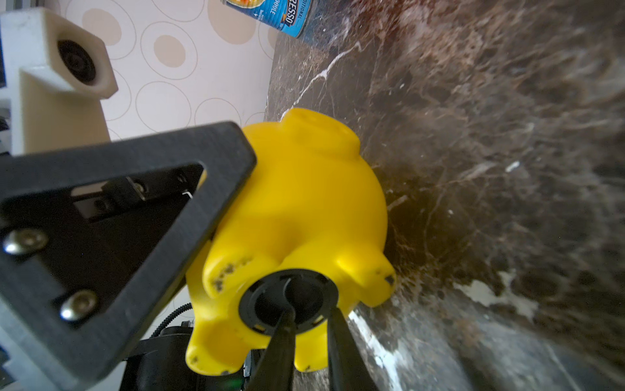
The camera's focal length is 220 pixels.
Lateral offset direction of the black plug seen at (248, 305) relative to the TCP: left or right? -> left
